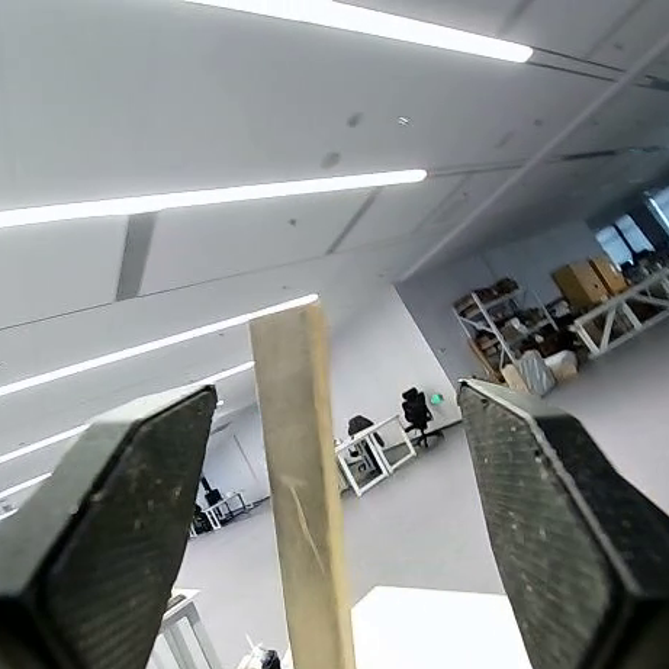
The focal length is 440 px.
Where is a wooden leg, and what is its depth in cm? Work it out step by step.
Location: (308, 508)
Opposite edges: (274, 507), (340, 499)
Apparent span = √((340 - 274)² + (507 - 499)²) = 66 px
Actual span ≈ 1.5 cm
Depth = focal length · actual span / apparent span = 440 · 1.5 / 66 = 10.0 cm
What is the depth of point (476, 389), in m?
0.097
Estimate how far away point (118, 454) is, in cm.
6.4
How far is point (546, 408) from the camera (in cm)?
7.3
